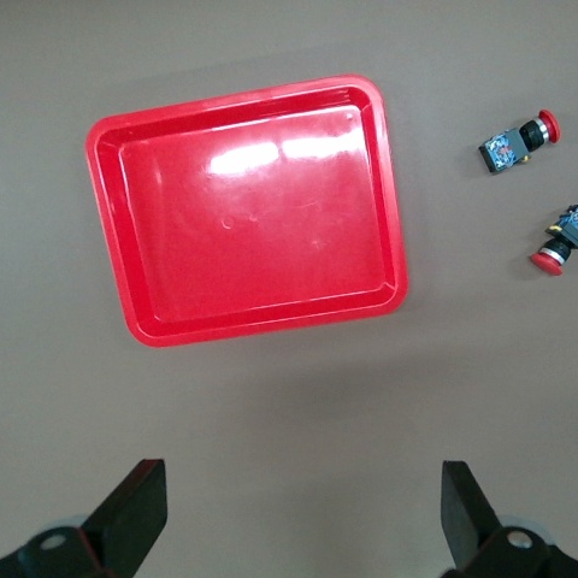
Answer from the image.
The side offset from the fingertips to the red tray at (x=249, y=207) works out to 3.5 in to the left.
The approach depth from the fingertips to the red tray is about 15.4 in.
In the wrist camera frame, the gripper points at the red tray by going up.
